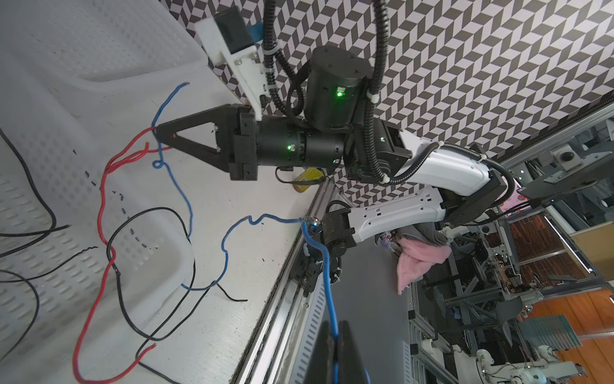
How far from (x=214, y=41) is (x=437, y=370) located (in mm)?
865

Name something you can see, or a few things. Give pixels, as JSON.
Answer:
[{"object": "blue cable", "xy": [329, 299]}]

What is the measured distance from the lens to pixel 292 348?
41.0 cm

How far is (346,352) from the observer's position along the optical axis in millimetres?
69

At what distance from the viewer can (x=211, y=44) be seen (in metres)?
0.195

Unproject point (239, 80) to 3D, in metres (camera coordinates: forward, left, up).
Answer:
(0.214, 0.090, 0.120)

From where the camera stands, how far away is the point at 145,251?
0.327 metres

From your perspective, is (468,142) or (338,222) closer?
(338,222)

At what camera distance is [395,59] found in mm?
542

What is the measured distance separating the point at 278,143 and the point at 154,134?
0.418 ft

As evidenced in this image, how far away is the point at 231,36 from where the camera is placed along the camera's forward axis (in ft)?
0.641

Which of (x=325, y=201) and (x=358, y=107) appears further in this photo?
(x=325, y=201)

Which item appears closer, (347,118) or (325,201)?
(347,118)

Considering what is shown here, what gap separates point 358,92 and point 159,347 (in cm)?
39.0

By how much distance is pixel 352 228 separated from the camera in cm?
44.9

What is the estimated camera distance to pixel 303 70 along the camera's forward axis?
0.211m

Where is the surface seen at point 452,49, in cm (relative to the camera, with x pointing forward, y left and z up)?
(51.0, -29.0, 35.5)

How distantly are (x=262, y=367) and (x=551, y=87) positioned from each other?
84.2cm
